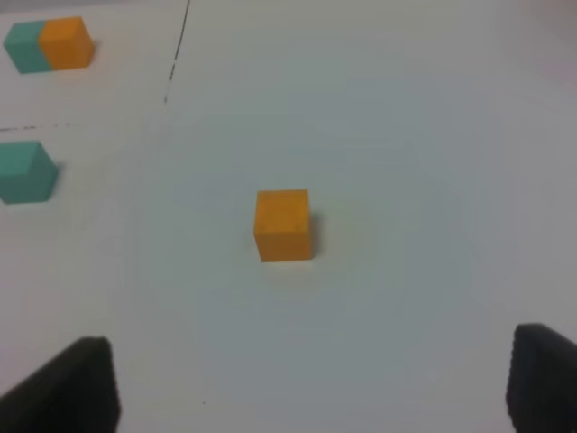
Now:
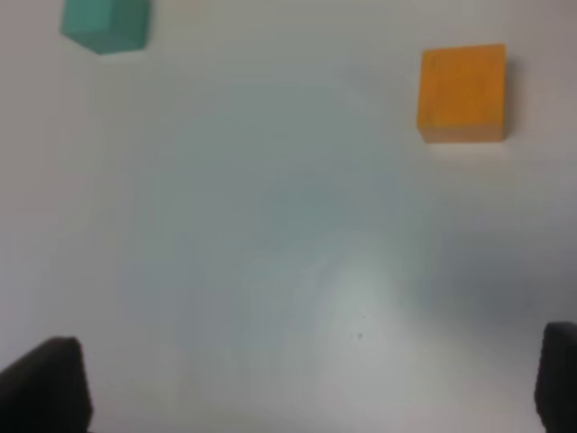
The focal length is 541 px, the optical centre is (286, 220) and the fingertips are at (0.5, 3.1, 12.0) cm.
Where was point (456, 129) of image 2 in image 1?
[279, 239]
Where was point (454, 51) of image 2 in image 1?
[277, 193]
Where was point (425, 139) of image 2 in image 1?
[261, 256]
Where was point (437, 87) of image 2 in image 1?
[266, 211]
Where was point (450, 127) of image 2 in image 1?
[275, 235]
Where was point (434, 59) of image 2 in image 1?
[264, 196]
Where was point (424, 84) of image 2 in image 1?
[258, 209]
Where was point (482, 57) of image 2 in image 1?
[294, 196]
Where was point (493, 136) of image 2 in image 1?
[304, 253]
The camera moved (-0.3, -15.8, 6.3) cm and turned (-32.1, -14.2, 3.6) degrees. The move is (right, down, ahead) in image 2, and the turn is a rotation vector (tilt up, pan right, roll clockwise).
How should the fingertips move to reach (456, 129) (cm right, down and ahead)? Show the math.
Match in image 1: (279, 239)
Lens distortion: small
Corrected for the turn = (279, 239) rotated by (32.1, 14.2, -3.6) degrees = (420, -104)
Shift in y = -104 − 129 = -233 px
Pixels from centre = -104 − 220 = -324 px
Depth = (focal length × move down − pixels from centre × move ahead) / shift = (541 × (-15.8) − (-324) × 6.3) / (-233) = (-8547.8 − (-2041.2)) / (-233) = -6506.6 / (-233) = 27.9 cm
Right of the camera = (x − centre x) × depth / focal length = (456 − 286) × 27.9 / 541 = 8.8 cm
Down from the camera = (y − centre y) × depth / focal length = (129 − 220) × 27.9 / 541 = -4.7 cm
From the fingertips = (right, down, depth) − fingertips = (8.8, -4.7, 27.9) − (0.5, 3.1, 12.0) = (8.3, -7.8, 15.9) cm
Is that point where the fingertips would close? no
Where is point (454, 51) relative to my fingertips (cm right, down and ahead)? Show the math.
Match in image 1: (277, 193)
Lens distortion: small
Corrected for the turn = (277, 193) rotated by (32.1, 14.2, -3.6) degrees = (417, -171)
Shift in y = -171 − 51 = -222 px
Pixels from centre = -171 − 220 = -391 px
Depth = (focal length × move down − pixels from centre × move ahead) / shift = (541 × (-15.8) − (-391) × 6.3) / (-222) = (-8547.8 − (-2463.3)) / (-222) = -6084.5 / (-222) = 27.4 cm
Right of the camera ≈ 8.4 cm
Down from the camera ≈ -8.4 cm
From the fingertips = (right, down, depth) − fingertips = (8.4, -8.4, 27.4) − (0.5, 3.1, 12.0) = (7.9, -11.5, 15.4) cm
Is that point where the fingertips would close? no
